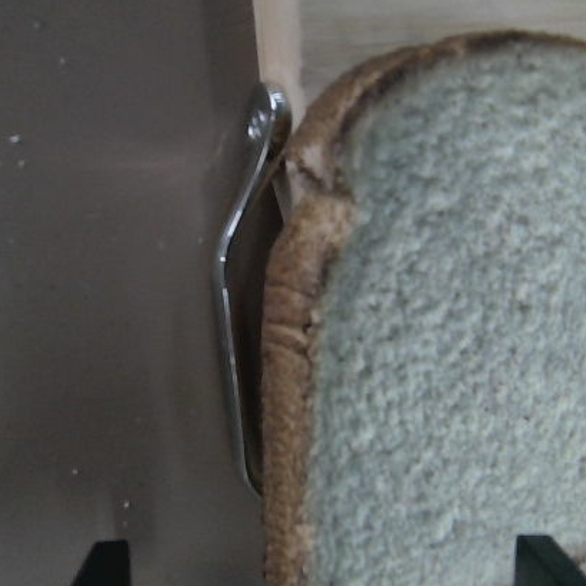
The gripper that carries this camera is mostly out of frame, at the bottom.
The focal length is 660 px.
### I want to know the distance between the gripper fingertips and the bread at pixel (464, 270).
0.077 m in a straight line.

